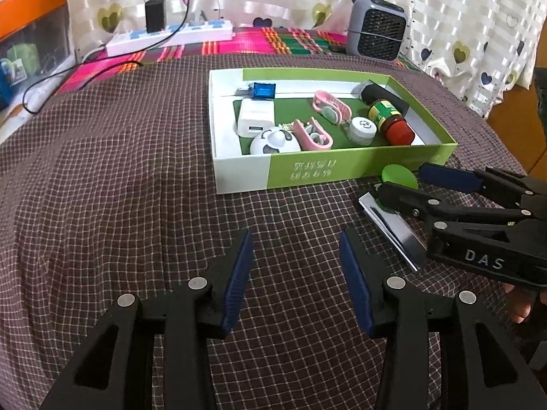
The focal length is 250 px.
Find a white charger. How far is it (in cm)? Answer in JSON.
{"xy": [255, 113], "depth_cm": 21.5}
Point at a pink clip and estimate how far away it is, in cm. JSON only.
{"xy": [307, 138], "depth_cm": 20.7}
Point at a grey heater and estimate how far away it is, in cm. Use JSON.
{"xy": [378, 22], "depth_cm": 37.2}
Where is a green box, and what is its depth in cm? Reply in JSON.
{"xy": [237, 171], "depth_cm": 16.0}
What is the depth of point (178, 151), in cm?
19.9
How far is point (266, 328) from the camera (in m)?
0.12
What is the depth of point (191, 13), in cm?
41.3
